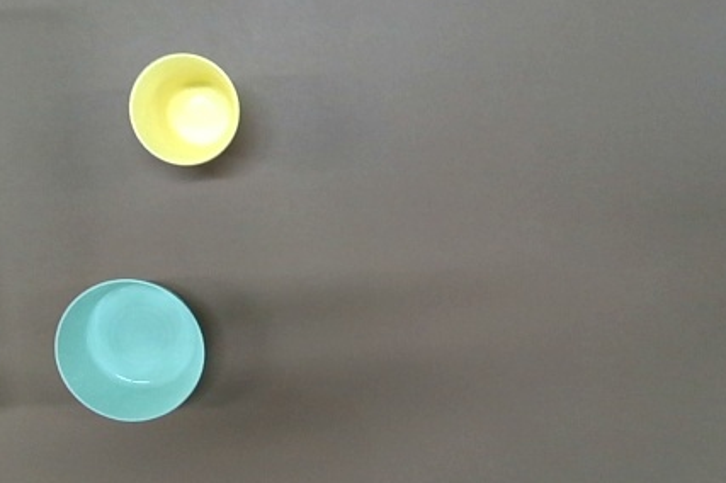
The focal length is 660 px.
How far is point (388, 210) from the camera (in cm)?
56.4
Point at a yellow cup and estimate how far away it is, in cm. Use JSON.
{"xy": [184, 99], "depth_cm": 53.2}
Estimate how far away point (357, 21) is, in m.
0.530
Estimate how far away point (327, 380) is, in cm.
59.6
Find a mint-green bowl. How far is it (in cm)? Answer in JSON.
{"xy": [126, 340], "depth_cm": 57.7}
